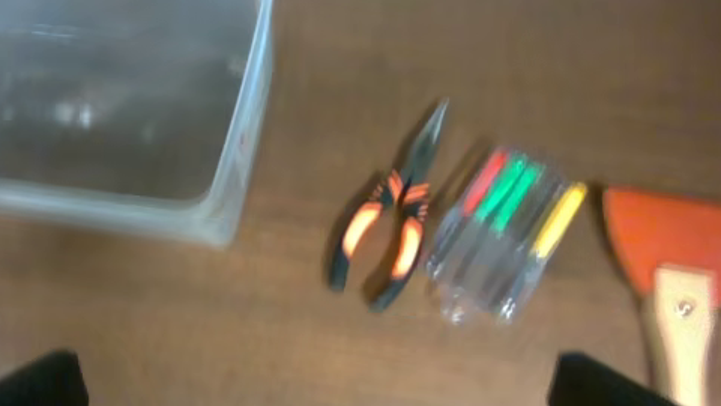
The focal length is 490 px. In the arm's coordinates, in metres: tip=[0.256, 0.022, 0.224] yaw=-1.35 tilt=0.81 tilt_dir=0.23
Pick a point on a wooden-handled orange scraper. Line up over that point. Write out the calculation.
Wooden-handled orange scraper: pixel (682, 238)
Going straight down, the gripper lands at: (321, 385)
Offset right in the picture ≈ 0.244 m
Offset up in the picture ≈ 0.094 m
Picture right, in the arm's axes = (cos(yaw), sin(yaw)) = (cos(-1.35), sin(-1.35)) = (0.219, -0.976)
Picture up, in the arm's axes = (-sin(yaw), cos(yaw)) = (0.976, 0.219)
Move = offset right × picture right + offset up × picture up = 0.244 × (0.219, -0.976) + 0.094 × (0.976, 0.219) = (0.145, -0.218) m
Target = tip + move = (0.256, 0.022) + (0.145, -0.218) = (0.401, -0.196) m
Distance to move = √(0.145² + (-0.218)²) = 0.262 m
Lined up before the move (within 0.02 m)? 0.262 ≥ 0.02, so no
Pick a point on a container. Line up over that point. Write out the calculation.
Container: pixel (57, 56)
Going straight down, the gripper lands at: (321, 385)
Offset right in the picture ≈ -0.221 m
Offset up in the picture ≈ 0.254 m
Picture right, in the arm's axes = (cos(yaw), sin(yaw)) = (cos(-1.35), sin(-1.35)) = (0.219, -0.976)
Picture up, in the arm's axes = (-sin(yaw), cos(yaw)) = (0.976, 0.219)
Move = offset right × picture right + offset up × picture up = -0.221 × (0.219, -0.976) + 0.254 × (0.976, 0.219) = (0.200, 0.271) m
Target = tip + move = (0.256, 0.022) + (0.200, 0.271) = (0.456, 0.293) m
Distance to move = √(0.200² + 0.271²) = 0.337 m
Lined up before the move (within 0.02 m)? 0.337 ≥ 0.02, so no
